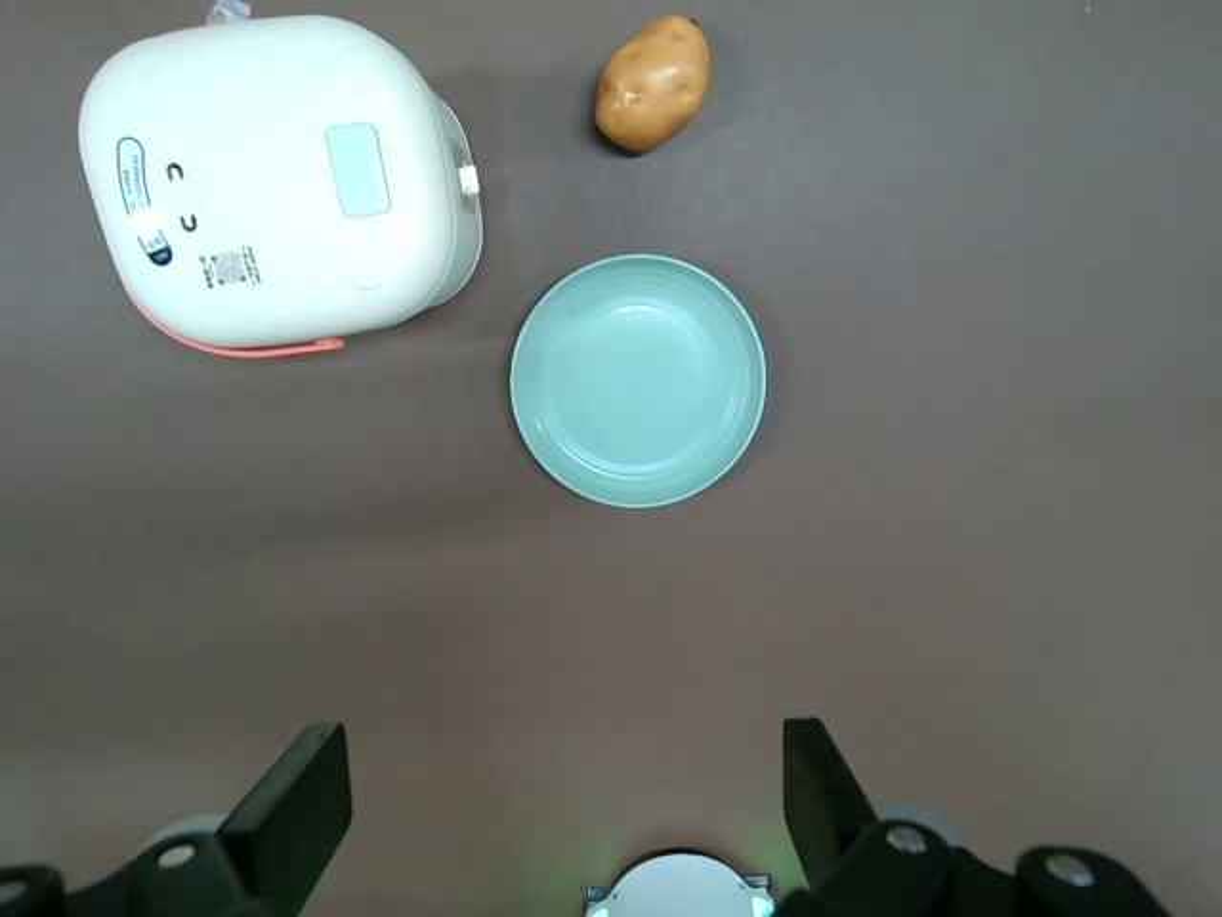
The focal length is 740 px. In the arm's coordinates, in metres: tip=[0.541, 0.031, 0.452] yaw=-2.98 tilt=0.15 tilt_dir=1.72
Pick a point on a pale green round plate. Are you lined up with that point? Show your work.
Pale green round plate: pixel (638, 381)
Going straight down, the gripper lands at: (609, 373)
Offset right in the image ~ 0.023 m
Offset up in the image ~ -0.006 m
Image right, in the arm's axes = (cos(yaw), sin(yaw)) = (cos(-2.98), sin(-2.98)) = (-0.987, -0.161)
Image up, in the arm's axes = (-sin(yaw), cos(yaw)) = (0.161, -0.987)
Move = offset right * image right + offset up * image up = 0.023 * (-0.987, -0.161) + (-0.006) * (0.161, -0.987) = (-0.024, 0.002) m
New position = tip + move = (0.541, 0.031) + (-0.024, 0.002) = (0.517, 0.033) m
Distance to move = sqrt((-0.024)**2 + 0.002**2) = 0.024 m
Lined up (within 0.02 m)? 0.024 >= 0.02, so no
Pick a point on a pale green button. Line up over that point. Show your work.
Pale green button: pixel (354, 148)
Going straight down, the gripper lands at: (609, 373)
Offset right in the image ~ -0.123 m
Offset up in the image ~ 0.149 m
Image right, in the arm's axes = (cos(yaw), sin(yaw)) = (cos(-2.98), sin(-2.98)) = (-0.987, -0.161)
Image up, in the arm's axes = (-sin(yaw), cos(yaw)) = (0.161, -0.987)
Move = offset right * image right + offset up * image up = -0.123 * (-0.987, -0.161) + 0.149 * (0.161, -0.987) = (0.145, -0.127) m
New position = tip + move = (0.541, 0.031) + (0.145, -0.127) = (0.686, -0.096) m
Distance to move = sqrt(0.145**2 + (-0.127)**2) = 0.193 m
Lined up before the move (within 0.02 m)? 0.193 >= 0.02, so no
